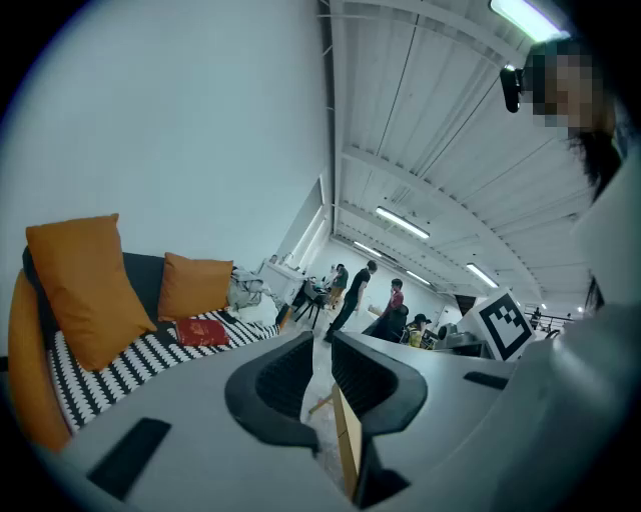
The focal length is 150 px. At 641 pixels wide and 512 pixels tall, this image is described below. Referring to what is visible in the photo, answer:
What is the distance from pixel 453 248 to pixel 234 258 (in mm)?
4142

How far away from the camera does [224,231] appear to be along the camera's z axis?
1070 mm

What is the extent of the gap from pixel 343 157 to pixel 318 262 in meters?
2.970

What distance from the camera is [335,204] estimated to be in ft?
12.246

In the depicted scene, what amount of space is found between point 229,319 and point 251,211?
92.2 centimetres

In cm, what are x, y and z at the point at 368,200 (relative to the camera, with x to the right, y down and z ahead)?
(106.4, -129.2, 319.5)

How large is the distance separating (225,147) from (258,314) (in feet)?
3.931

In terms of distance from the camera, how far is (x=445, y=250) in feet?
10.240

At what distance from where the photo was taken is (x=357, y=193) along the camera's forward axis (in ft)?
10.412

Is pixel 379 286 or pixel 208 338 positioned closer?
pixel 208 338

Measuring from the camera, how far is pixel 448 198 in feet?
5.791

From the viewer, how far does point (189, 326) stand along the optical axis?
60.3 centimetres

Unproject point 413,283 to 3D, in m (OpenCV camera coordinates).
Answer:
(2.934, 0.813, 4.344)

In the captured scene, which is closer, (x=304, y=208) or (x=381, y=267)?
(x=304, y=208)

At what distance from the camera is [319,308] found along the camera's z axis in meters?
2.552

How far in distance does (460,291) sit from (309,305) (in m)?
4.886

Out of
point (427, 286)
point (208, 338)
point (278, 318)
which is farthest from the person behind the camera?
point (427, 286)

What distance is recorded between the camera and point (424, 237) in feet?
8.453

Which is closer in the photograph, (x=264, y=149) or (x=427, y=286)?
(x=264, y=149)

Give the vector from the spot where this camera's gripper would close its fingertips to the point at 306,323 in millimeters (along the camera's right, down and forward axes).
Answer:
(-261, 1176, 2588)

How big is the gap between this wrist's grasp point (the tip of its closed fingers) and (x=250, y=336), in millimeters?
1065

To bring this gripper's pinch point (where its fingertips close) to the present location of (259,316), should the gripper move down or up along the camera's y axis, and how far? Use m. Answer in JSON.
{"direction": "down", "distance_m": 0.415}

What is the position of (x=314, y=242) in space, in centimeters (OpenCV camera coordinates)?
(-15.7, -44.0, 427.8)

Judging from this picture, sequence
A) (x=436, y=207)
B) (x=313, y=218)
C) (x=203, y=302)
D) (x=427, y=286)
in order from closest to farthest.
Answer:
(x=203, y=302)
(x=436, y=207)
(x=313, y=218)
(x=427, y=286)

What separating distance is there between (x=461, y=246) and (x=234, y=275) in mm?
4043

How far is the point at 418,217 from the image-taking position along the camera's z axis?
8.910ft

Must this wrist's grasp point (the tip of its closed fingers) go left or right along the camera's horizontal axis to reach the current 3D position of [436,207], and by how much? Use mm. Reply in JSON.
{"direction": "right", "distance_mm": 1978}
